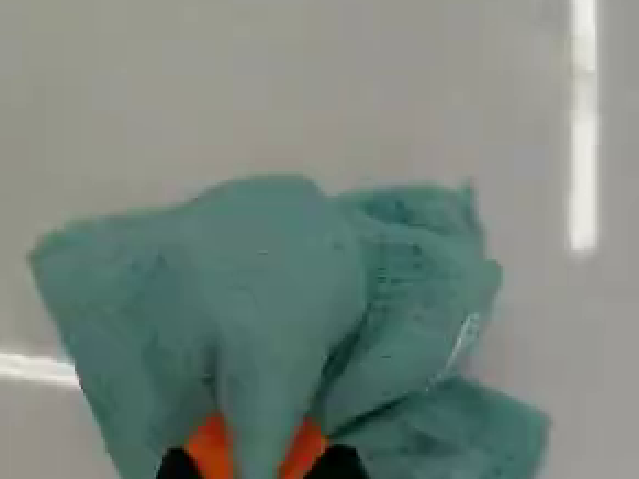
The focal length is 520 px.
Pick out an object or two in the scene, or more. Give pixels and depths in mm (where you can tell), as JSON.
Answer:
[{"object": "green towel", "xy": [277, 288]}, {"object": "white tabletop", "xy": [192, 36], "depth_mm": 284}]

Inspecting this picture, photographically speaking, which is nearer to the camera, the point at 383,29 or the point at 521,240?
the point at 521,240

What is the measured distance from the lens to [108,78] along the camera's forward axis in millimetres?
269

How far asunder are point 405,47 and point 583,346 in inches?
6.60

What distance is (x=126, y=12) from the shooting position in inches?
11.30

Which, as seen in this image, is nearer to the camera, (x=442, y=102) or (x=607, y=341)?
(x=607, y=341)

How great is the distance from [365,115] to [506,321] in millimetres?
118

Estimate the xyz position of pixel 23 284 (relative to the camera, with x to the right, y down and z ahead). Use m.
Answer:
(-0.132, 0.019, 0.219)

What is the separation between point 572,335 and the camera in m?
0.236

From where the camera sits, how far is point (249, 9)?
29.4cm

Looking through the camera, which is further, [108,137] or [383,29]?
[383,29]

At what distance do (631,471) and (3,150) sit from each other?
1.023 feet

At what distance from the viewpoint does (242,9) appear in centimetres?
29.4

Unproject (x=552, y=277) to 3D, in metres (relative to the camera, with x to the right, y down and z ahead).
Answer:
(0.102, 0.019, 0.247)

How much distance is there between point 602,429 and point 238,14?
260 millimetres

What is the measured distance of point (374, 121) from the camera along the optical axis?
0.272 metres

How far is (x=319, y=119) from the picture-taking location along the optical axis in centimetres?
27.0

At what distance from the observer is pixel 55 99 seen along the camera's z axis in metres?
0.261
